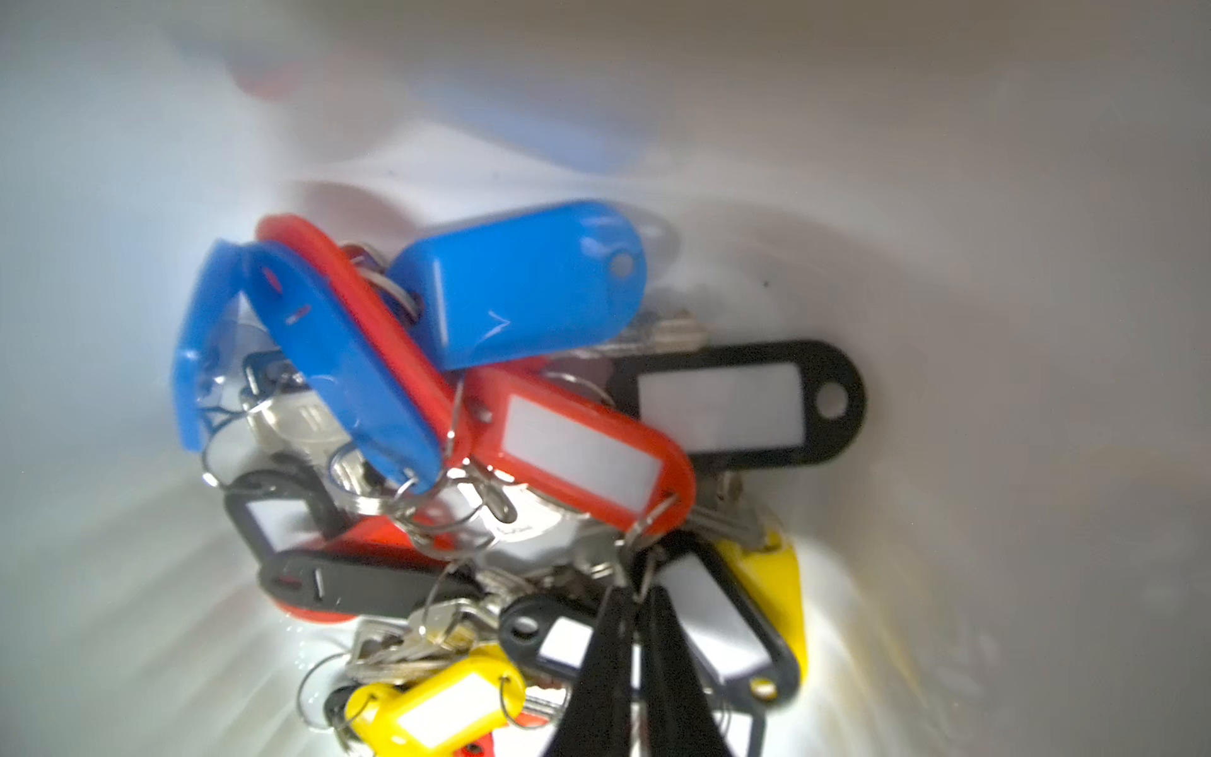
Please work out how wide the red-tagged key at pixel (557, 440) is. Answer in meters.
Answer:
I'd say 0.020 meters.
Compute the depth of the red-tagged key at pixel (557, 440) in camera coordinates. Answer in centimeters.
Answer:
About 8.1 centimeters.
